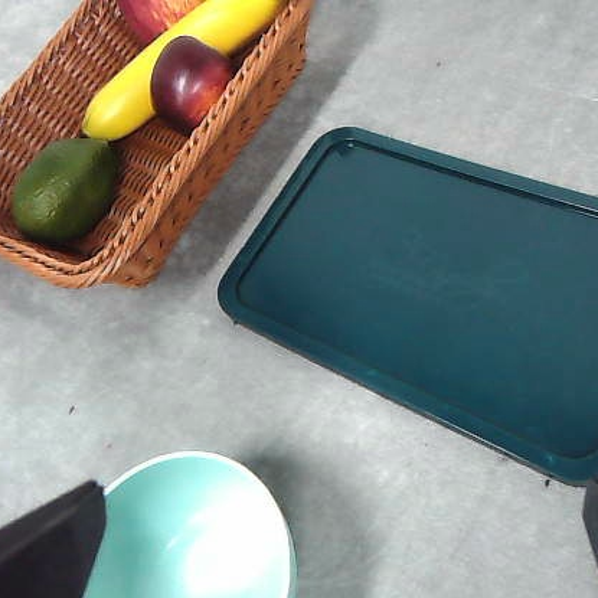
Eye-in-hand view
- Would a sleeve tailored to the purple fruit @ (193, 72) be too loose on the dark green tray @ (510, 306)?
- No
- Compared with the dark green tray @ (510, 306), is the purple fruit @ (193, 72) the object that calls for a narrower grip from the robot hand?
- Yes
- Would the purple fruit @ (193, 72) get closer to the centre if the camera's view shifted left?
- Yes
